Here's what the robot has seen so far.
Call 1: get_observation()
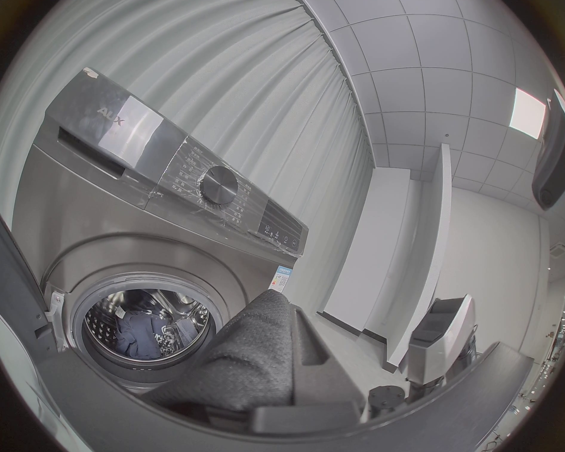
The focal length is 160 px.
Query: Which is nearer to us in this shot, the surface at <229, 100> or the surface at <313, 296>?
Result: Closer: the surface at <229, 100>
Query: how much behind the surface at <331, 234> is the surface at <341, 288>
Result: The surface at <341, 288> is 0.49 m farther back.
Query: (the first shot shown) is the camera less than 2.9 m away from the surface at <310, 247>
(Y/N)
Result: Y
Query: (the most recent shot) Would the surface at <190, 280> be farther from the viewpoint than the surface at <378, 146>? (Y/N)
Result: N
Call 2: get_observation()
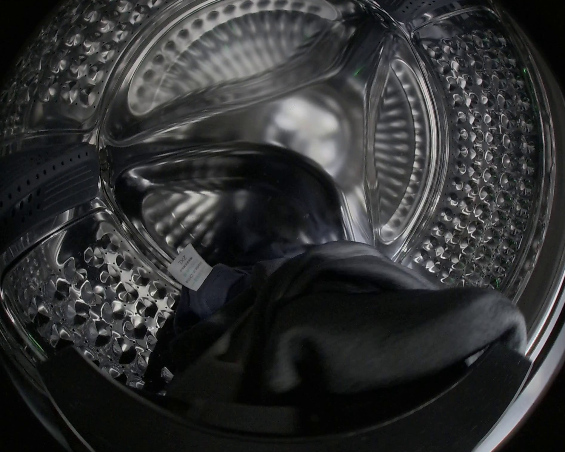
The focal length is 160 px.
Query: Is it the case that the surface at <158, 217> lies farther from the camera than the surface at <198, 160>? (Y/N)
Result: Y
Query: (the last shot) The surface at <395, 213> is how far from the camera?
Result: About 0.21 m from the camera.
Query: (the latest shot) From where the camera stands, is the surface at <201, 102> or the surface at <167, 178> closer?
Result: The surface at <201, 102> sits closer.
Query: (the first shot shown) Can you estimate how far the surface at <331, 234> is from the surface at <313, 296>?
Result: Close to 0.87 m.
